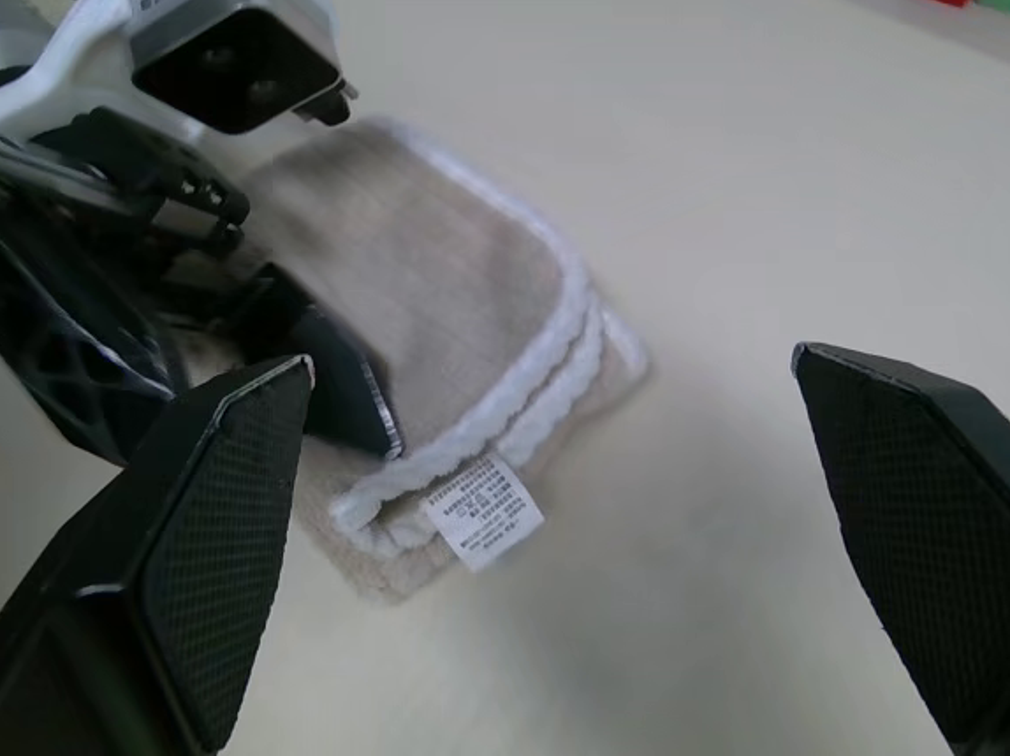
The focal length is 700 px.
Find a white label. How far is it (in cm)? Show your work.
Location: (484, 514)
Edges: (445, 540), (519, 484)
Apparent size = sqrt((519 - 445)^2 + (540 - 484)^2) = 93 px
Real size ≈ 2.9 cm
Depth = focal length * real size / apparent size = 700 * 2.9 / 93 = 21.8 cm
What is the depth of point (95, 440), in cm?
12.4
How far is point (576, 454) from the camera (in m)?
0.227
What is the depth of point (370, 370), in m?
0.202
